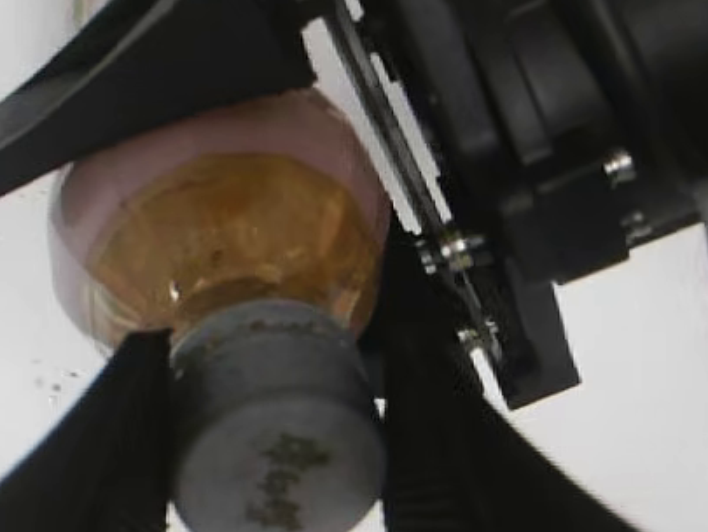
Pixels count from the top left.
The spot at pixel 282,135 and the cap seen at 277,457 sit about 5.6 centimetres from each other.
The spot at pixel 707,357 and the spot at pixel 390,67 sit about 35.5 centimetres from each other.
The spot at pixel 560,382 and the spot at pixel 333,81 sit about 13.7 centimetres from each other.
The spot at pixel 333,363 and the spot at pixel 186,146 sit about 4.6 centimetres from each other.
